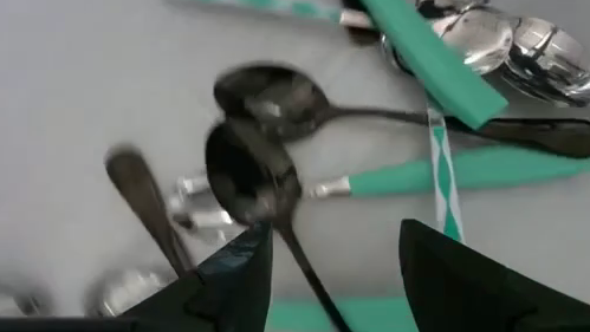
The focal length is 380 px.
Estimate the camera's range to the dark spoon at <251, 175>. Give it in mm. Answer in a sentence.
=> The dark spoon at <251, 175> appears at a camera distance of 171 mm.
Report the depth value at point <292, 294>. Give it in mm. Answer in a sentence.
=> The distance from the camera to point <292, 294> comes out to 180 mm.
how far away is point <226, 65> from the camera in this shot
Give it in mm. Answer in a sentence.
=> The range from the camera to point <226, 65> is 196 mm.
Please tell me the depth of point <290, 149> as seen from the camera. Give it in mm. Answer in a sentence.
=> From the lens, point <290, 149> is about 187 mm away.
depth from camera for point <568, 140>
Give it in mm. Answer in a sentence.
=> Looking through the camera, point <568, 140> is about 163 mm away.
